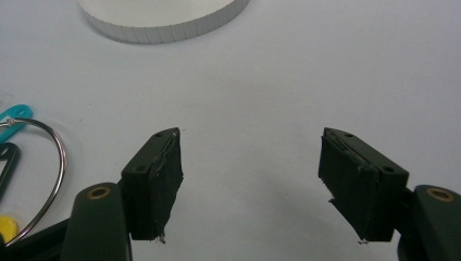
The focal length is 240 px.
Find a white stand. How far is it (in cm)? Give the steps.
Location: (135, 21)
Edges: (90, 21), (227, 21)
Size in the image = 227 - 90 = 137 px
Physical size ≈ 11.8 cm
Depth = focal length · physical size / size in the image = 240 · 11.8 / 137 = 20.7 cm
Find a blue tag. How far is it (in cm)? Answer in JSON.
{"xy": [20, 111], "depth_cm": 16.1}
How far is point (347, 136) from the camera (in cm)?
8.8
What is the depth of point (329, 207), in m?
0.124
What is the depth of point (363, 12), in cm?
20.5
